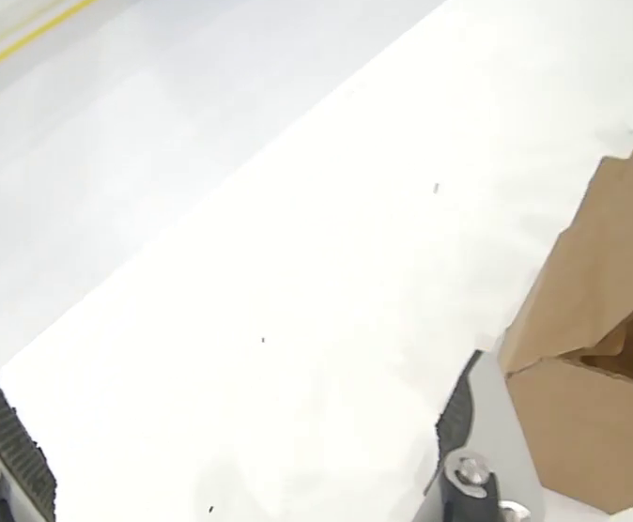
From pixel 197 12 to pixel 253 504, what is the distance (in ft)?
7.574

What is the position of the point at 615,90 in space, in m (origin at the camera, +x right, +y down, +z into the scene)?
(0.244, -0.138, 0.421)

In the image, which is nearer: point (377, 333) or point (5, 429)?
point (5, 429)

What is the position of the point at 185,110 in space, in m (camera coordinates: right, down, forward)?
(-0.470, -0.541, 1.669)

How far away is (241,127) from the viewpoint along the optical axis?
1573 millimetres

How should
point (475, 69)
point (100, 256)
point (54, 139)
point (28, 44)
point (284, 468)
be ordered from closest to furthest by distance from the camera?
point (284, 468) < point (475, 69) < point (100, 256) < point (54, 139) < point (28, 44)

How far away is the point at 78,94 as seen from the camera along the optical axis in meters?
1.815

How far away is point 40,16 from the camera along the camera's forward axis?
7.601ft

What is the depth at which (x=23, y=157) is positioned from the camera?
1.601 meters

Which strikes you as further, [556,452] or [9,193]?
[9,193]

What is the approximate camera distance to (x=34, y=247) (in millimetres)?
1305

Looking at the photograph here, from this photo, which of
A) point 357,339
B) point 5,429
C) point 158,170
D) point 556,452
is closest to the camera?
point 5,429

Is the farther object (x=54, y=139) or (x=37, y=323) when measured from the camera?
(x=54, y=139)

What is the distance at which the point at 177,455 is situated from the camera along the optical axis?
9.61 inches

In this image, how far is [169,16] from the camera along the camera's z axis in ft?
6.982

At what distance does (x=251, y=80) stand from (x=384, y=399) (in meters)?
1.673

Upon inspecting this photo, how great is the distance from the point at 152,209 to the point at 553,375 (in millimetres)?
1345

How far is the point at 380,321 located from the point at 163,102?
1.663 metres

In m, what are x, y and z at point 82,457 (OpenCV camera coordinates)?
(-0.143, 0.119, 0.244)

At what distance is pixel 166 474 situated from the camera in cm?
23.7

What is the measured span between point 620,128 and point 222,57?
172.5cm

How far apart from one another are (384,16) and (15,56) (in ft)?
5.547

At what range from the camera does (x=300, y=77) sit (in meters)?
1.717
